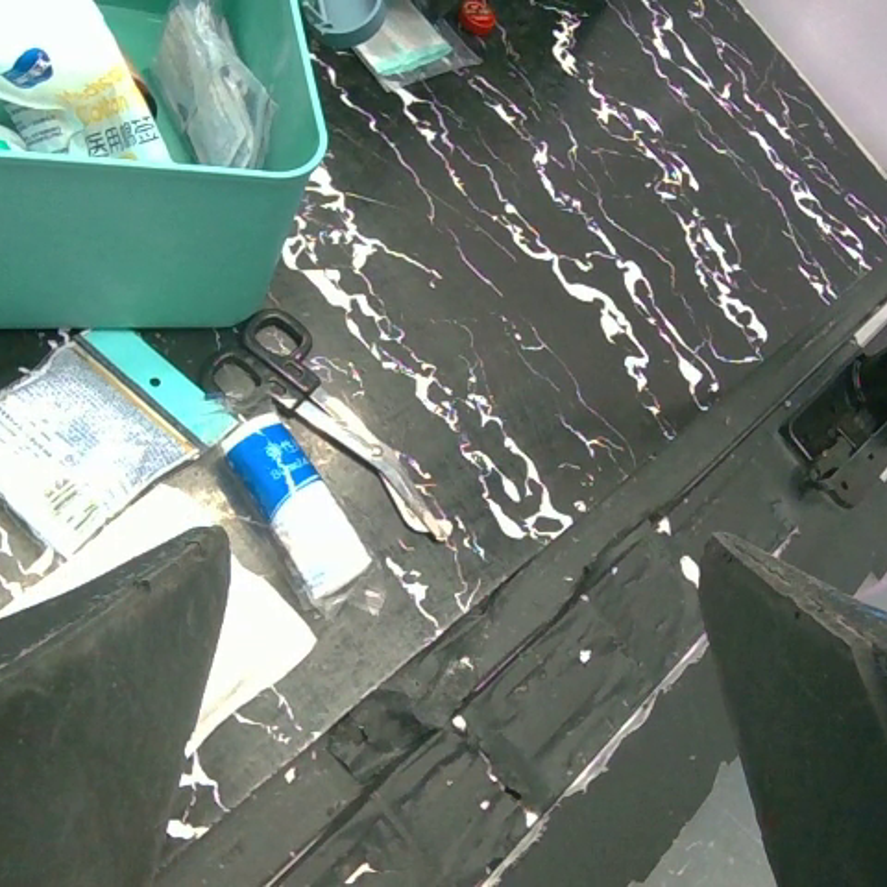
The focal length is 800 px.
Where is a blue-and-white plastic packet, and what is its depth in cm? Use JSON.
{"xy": [267, 461], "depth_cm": 35.1}
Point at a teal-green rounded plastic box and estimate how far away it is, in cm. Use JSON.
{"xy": [45, 239], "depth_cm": 30.0}
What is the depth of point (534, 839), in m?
0.365
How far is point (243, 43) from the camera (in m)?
0.387
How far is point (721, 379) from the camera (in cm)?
52.7
